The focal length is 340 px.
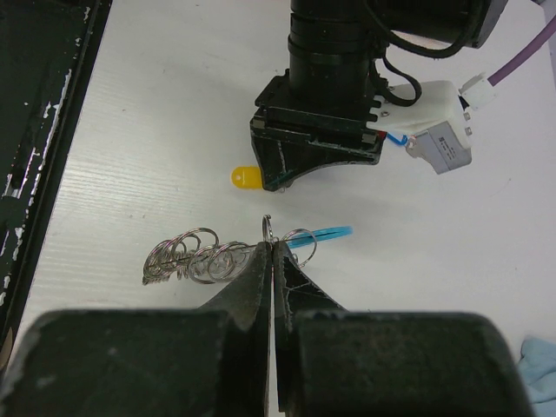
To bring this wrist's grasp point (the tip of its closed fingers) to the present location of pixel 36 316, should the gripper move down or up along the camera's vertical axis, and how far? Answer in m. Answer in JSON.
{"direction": "down", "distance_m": 0.062}

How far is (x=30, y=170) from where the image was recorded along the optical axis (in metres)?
0.266

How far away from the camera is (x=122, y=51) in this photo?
317 millimetres

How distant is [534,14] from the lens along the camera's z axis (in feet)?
2.056

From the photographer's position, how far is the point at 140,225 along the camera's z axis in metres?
0.289

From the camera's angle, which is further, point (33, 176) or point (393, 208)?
point (393, 208)

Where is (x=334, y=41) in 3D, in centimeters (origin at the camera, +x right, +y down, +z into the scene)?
(3.4, -10.1, 20.2)

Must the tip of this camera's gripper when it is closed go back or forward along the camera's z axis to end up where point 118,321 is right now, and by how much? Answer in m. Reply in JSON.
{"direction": "back", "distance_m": 0.115}

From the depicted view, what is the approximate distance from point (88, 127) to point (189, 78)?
4.21 inches

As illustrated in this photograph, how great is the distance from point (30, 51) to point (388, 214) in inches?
14.97

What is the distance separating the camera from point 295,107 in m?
0.237

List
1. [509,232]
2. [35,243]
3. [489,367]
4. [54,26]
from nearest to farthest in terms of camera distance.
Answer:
[489,367], [35,243], [54,26], [509,232]

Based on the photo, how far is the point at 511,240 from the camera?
46.1 centimetres

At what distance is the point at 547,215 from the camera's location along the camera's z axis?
0.503 m

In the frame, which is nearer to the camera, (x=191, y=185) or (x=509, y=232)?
(x=191, y=185)

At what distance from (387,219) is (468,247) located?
0.129 meters

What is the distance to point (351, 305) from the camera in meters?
0.347

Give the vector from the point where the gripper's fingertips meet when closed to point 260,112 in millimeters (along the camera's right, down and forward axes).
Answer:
(-11, -87, 96)

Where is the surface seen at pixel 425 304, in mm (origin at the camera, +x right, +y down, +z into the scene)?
(167, 107, 382)

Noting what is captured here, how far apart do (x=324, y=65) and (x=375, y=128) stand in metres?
0.053

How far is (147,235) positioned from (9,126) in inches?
5.36

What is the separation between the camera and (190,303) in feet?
0.950

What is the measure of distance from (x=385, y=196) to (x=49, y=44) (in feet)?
1.191

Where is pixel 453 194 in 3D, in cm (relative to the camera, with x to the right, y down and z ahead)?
(22.8, -2.0, 43.8)

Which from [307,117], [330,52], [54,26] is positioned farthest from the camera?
[54,26]

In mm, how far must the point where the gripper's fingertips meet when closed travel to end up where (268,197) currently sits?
192

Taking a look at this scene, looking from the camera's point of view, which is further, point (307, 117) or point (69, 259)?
point (69, 259)
